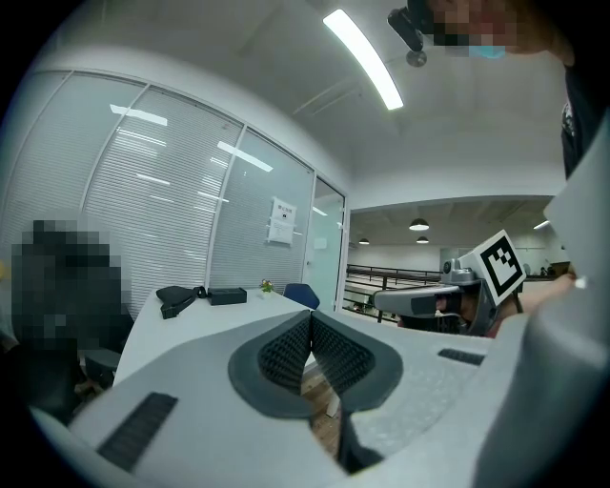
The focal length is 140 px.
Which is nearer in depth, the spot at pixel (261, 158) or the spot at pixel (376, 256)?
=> spot at pixel (261, 158)
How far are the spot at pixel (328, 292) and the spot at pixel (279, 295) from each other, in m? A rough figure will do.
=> 1.3
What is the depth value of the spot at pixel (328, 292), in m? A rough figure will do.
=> 2.2
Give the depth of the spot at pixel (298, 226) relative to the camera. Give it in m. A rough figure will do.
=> 1.7
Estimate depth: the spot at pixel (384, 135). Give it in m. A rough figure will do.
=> 2.1
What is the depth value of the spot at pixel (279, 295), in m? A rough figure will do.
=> 1.2
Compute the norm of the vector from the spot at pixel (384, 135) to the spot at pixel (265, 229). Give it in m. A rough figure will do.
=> 2.7
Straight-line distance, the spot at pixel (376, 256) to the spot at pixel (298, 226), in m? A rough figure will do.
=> 4.7
